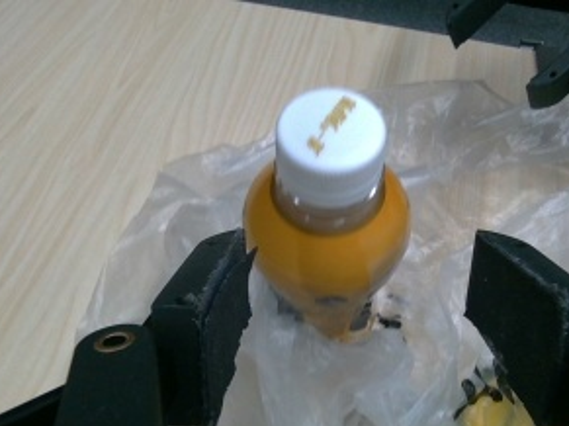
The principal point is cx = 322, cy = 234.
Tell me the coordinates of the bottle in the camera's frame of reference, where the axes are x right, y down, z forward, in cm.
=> 0.1, -0.9, 11.7
